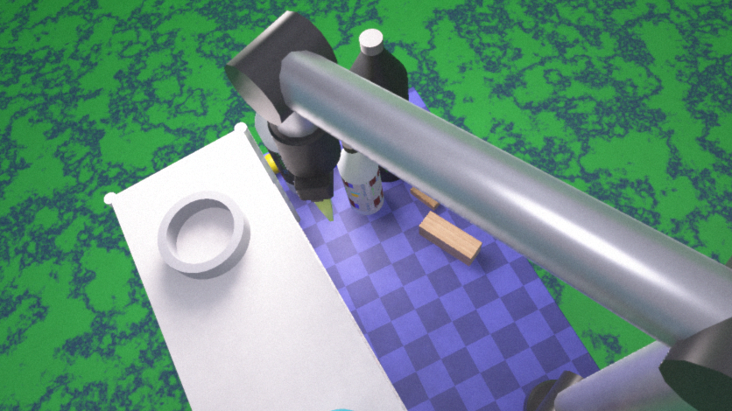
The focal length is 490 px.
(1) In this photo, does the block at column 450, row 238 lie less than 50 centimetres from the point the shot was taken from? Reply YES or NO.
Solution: NO
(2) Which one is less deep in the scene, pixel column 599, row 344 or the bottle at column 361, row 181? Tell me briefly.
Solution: The bottle at column 361, row 181 sits closer.
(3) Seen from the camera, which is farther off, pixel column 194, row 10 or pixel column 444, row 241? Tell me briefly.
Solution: Pixel column 194, row 10 is farther.
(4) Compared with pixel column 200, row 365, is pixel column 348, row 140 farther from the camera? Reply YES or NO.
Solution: NO
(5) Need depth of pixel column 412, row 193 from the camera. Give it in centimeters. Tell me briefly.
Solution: 85.7 centimetres or so.
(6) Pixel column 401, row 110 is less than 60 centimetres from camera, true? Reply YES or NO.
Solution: YES
